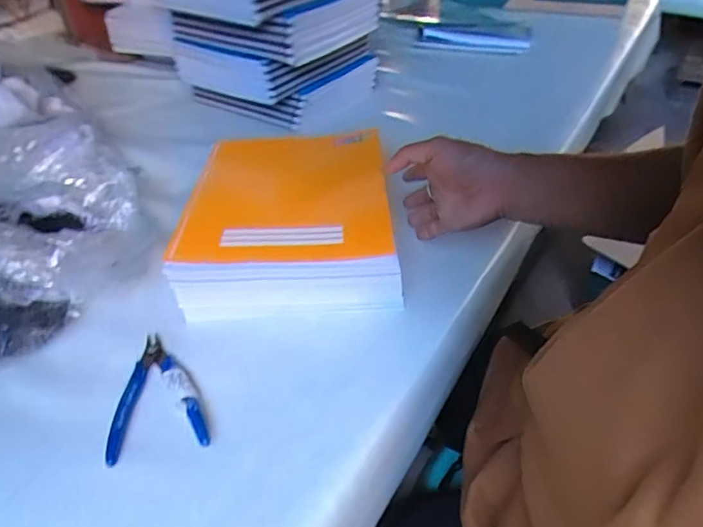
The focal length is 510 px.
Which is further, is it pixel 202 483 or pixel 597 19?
pixel 597 19

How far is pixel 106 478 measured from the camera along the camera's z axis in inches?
13.07

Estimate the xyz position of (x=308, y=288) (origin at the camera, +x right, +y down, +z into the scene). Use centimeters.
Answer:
(-3.7, 2.2, 43.7)

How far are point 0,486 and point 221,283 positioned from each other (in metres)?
0.208

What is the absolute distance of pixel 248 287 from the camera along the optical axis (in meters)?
0.433

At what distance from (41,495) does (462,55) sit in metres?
1.015

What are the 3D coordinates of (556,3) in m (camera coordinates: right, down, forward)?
(0.465, -0.594, 1.195)

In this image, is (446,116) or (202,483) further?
(446,116)

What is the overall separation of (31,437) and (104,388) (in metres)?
0.060

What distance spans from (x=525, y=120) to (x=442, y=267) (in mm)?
842

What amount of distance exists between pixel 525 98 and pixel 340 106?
58.2 cm

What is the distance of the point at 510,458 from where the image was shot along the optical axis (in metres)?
0.420

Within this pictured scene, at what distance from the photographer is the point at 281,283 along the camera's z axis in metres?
0.431

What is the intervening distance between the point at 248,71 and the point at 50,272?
1.511 ft

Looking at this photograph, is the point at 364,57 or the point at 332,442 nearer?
the point at 332,442

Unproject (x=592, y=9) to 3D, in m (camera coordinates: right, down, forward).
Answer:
(0.536, -0.567, 1.174)

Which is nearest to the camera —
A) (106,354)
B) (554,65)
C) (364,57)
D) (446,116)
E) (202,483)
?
(202,483)

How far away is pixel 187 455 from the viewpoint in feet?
1.134

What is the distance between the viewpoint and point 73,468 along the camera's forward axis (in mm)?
336

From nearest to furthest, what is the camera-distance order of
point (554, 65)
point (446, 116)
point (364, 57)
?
point (364, 57), point (446, 116), point (554, 65)

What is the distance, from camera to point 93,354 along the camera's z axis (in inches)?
16.54

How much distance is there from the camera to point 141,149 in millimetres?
719

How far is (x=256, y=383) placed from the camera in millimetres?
398
